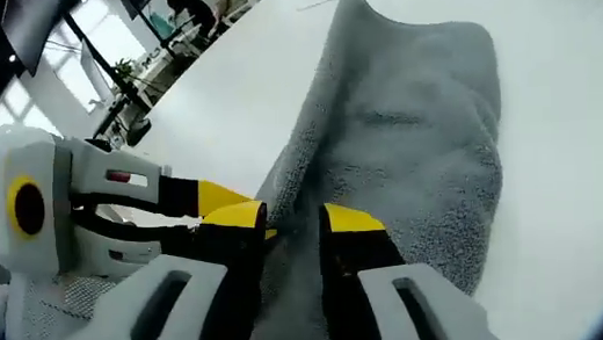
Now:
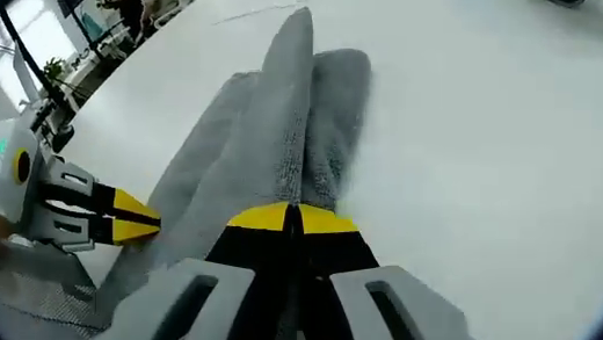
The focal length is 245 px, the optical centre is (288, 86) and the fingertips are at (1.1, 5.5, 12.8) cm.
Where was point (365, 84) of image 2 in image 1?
[491, 56]
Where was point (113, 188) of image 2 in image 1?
[193, 181]
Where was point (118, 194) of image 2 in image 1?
[203, 188]
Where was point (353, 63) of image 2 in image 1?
[473, 35]
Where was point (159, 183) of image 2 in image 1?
[269, 176]
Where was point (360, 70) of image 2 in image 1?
[482, 42]
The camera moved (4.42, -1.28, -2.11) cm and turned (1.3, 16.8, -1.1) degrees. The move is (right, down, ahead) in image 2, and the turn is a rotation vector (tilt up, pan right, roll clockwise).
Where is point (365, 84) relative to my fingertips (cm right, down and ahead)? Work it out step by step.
Match in image 1: (491, 56)
Lens distortion: too large to triangulate
Depth by eye ≈ 22.4 cm
Right of the camera ≈ 7.4 cm
Down from the camera ≈ -0.2 cm
From the fingertips = (right, down, depth) − fingertips = (7.4, -0.2, 22.4) − (1.1, 5.5, 12.8) = (6.3, -5.7, 9.6) cm
Would closing now pinch that exact spot? no
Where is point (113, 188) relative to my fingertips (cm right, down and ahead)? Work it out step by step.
Match in image 1: (193, 181)
Lens distortion: too large to triangulate
Depth by eye ≈ 16.3 cm
Right of the camera ≈ -15.6 cm
Down from the camera ≈ 9.1 cm
From the fingertips = (right, down, depth) − fingertips = (-15.6, 9.1, 16.3) − (1.1, 5.5, 12.8) = (-16.7, 3.6, 3.5) cm
Would closing now pinch that exact spot? no
